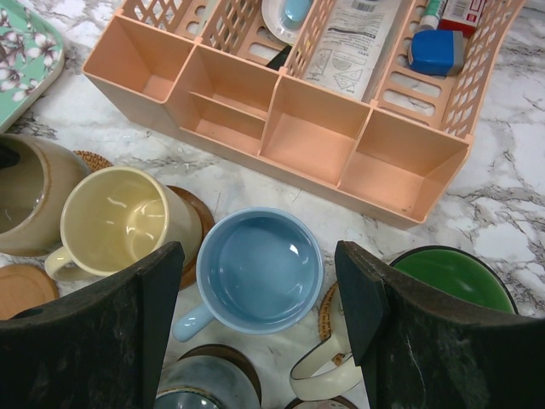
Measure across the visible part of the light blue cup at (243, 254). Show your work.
Real size ~ 8.6 cm
Edge pixels: (240, 211), (251, 333)
Size in pixels = sqrt((251 - 240)**2 + (333 - 211)**2) = 122 px
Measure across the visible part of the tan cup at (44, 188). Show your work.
Real size ~ 9.5 cm
Edge pixels: (44, 141), (44, 254)
Size in pixels = 254 - 141 = 113 px
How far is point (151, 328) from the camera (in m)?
0.109
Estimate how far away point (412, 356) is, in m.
0.071
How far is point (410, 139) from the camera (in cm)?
29.0
